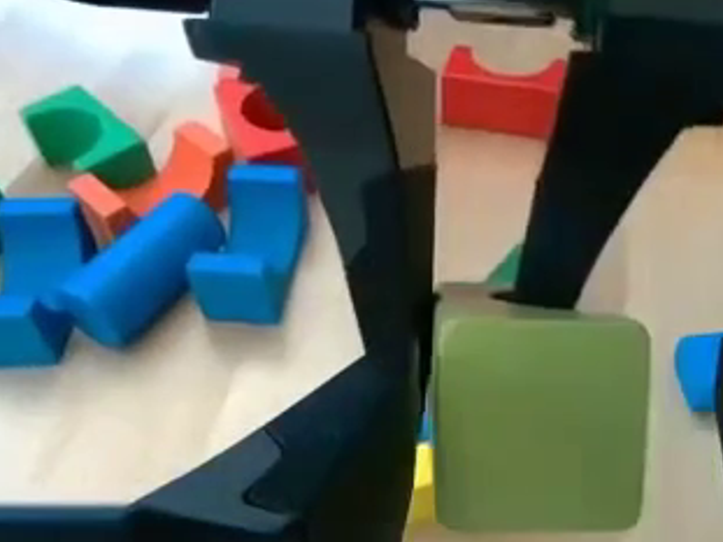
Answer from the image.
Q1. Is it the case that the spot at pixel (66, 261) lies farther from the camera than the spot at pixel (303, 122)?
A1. Yes

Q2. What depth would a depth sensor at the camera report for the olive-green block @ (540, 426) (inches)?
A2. Approximately 4.5 inches.

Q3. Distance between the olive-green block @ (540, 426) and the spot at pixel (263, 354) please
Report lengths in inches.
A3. It's about 7.5 inches.

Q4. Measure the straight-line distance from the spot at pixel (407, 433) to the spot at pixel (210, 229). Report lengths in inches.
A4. Estimated: 9.0 inches.

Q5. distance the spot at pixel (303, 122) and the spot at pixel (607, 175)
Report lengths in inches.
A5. Looks like 1.9 inches.

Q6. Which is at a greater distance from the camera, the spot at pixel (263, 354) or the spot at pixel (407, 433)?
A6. I think the spot at pixel (263, 354).

